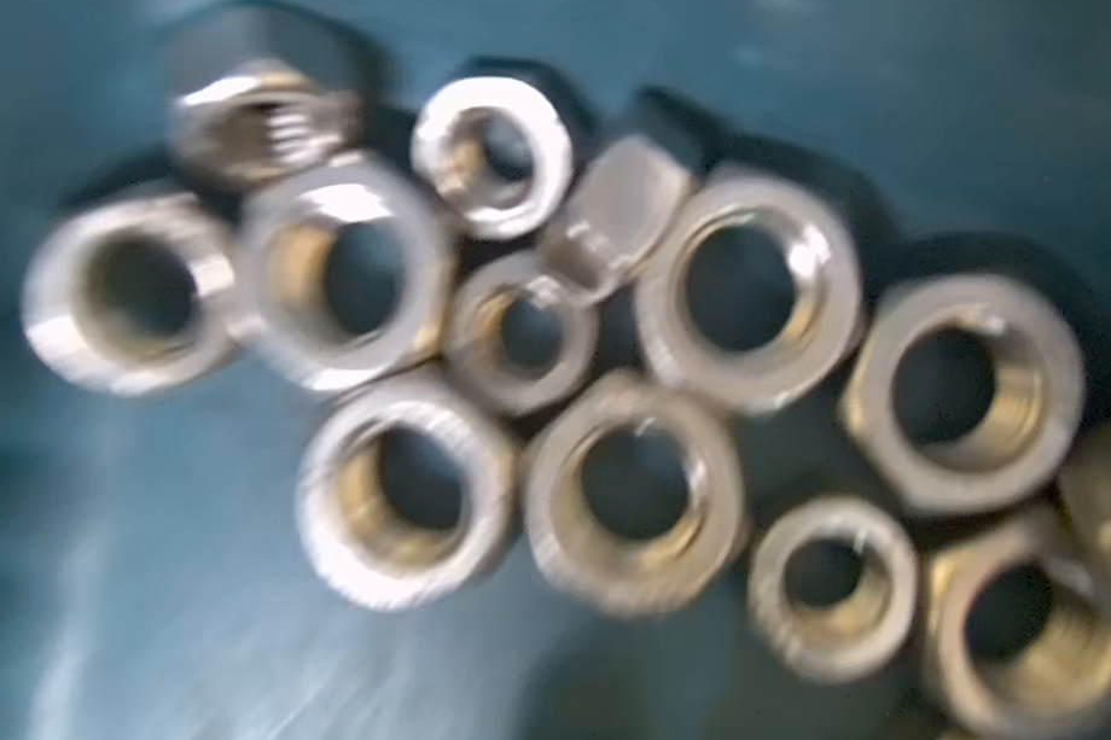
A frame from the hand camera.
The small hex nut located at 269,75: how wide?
2.1 centimetres
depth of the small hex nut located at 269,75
That's 8.9 centimetres.
